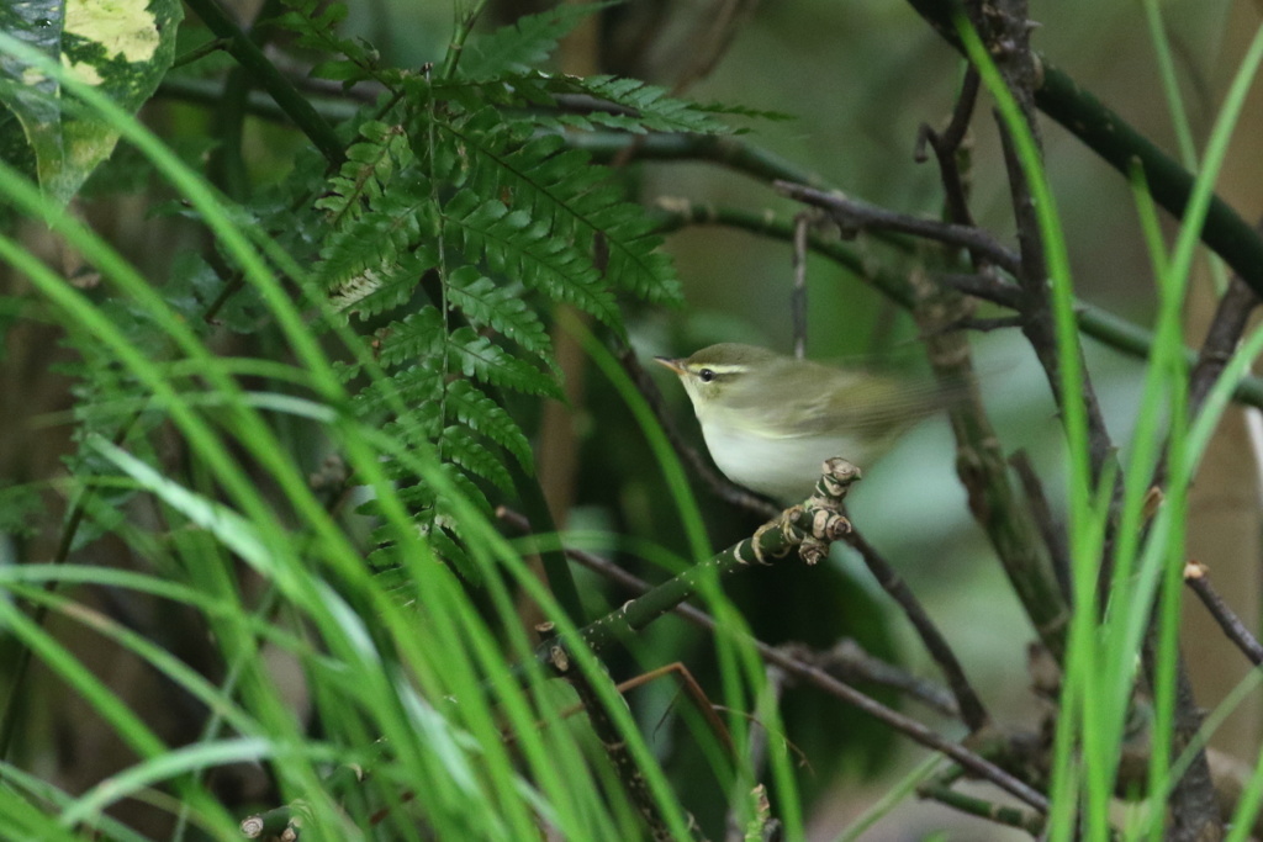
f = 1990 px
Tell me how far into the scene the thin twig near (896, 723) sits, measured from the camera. 74.2 cm
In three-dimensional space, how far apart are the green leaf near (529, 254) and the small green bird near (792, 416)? 19.0 cm
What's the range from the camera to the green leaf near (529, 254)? 58.5 cm
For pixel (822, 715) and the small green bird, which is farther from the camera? pixel (822, 715)
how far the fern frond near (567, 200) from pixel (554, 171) 0.9 cm
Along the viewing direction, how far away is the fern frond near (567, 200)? 59.6 cm
